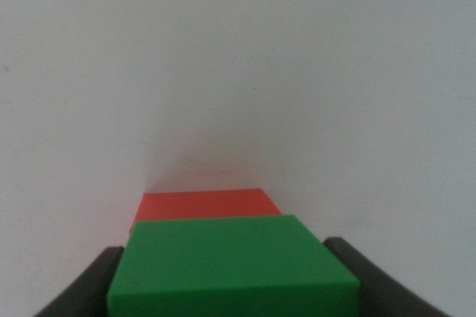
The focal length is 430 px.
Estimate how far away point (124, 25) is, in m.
0.167
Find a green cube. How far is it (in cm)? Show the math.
Pixel: (225, 279)
Edges: (114, 278), (354, 278)
Size in pixels = 354 - 114 = 240 px
Real size: about 5.1 cm
Distance = focal length * real size / size in pixels = 430 * 5.1 / 240 = 9.1 cm
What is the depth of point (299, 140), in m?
0.181
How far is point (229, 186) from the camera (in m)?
0.181
